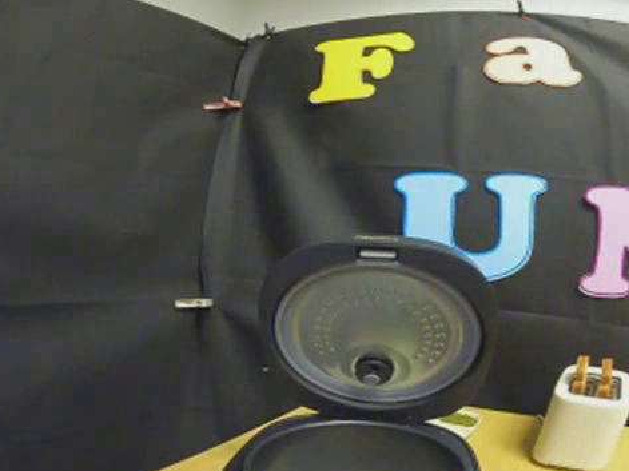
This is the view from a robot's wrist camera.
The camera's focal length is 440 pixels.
Between the surface at column 118, row 138 and the surface at column 432, row 279, the more distant from the lens is the surface at column 118, row 138.
The depth at the surface at column 3, row 252 is seventy-one centimetres.
The camera sees the surface at column 383, row 386 at a depth of forty-four centimetres.
When the surface at column 338, row 275 and the surface at column 529, row 294 are compared by distance to the camera, the closer is the surface at column 338, row 275.
Along the camera's viewing axis, the surface at column 538, row 367 is eighty centimetres out.
